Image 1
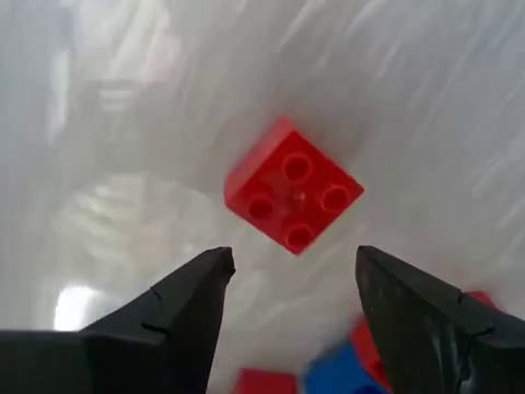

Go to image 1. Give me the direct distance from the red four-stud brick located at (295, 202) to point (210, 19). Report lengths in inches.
Measured in 3D, the distance from the red four-stud brick located at (295, 202) to point (210, 19) is 2.4 inches.
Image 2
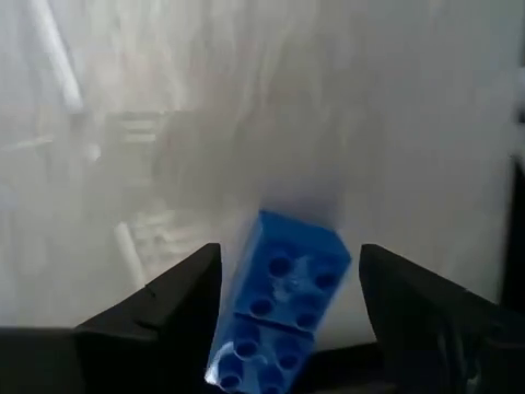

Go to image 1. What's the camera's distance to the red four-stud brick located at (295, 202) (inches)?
The depth at the red four-stud brick located at (295, 202) is 4.4 inches.
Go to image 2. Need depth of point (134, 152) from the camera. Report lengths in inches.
From the lens, point (134, 152) is about 4.7 inches away.
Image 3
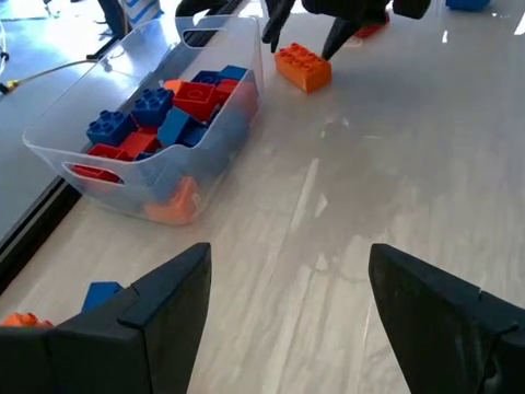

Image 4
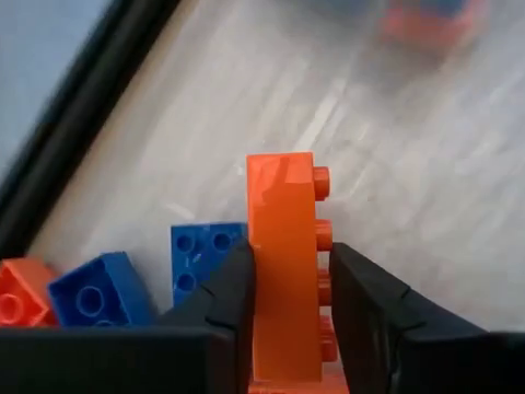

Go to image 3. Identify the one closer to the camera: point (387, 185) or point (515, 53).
Of point (387, 185) and point (515, 53), the one in front from the camera's view is point (387, 185).
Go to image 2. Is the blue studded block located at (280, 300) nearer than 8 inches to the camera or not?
Yes
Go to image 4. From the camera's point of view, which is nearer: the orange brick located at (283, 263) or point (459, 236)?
The nearer to the camera, of the orange brick located at (283, 263) and point (459, 236), is the orange brick located at (283, 263).
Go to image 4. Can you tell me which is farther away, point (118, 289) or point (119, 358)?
Between point (118, 289) and point (119, 358), the one lying at greater depth is point (118, 289).
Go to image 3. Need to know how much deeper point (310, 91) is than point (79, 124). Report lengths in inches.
The extra depth of point (310, 91) over point (79, 124) is 2.3 inches.
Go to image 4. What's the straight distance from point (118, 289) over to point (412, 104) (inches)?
The distance of point (118, 289) from point (412, 104) is about 6.0 inches.
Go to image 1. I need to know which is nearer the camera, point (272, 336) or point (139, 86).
Of point (272, 336) and point (139, 86), the shallower in depth is point (139, 86).
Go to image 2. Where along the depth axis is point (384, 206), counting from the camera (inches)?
As far as I can tell, point (384, 206) is 5.4 inches from the camera.
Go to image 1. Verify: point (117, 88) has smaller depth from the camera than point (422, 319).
No
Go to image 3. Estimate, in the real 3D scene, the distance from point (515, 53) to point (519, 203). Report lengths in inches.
The straight-line distance between point (515, 53) and point (519, 203) is 7.5 inches.
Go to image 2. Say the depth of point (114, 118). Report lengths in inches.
Relative to the camera, point (114, 118) sits at a depth of 4.5 inches.
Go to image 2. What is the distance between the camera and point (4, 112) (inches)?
Along the camera's viewing axis, point (4, 112) is 4.4 inches out.
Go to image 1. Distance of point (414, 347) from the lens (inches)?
The camera's distance to point (414, 347) comes out to 2.8 inches.
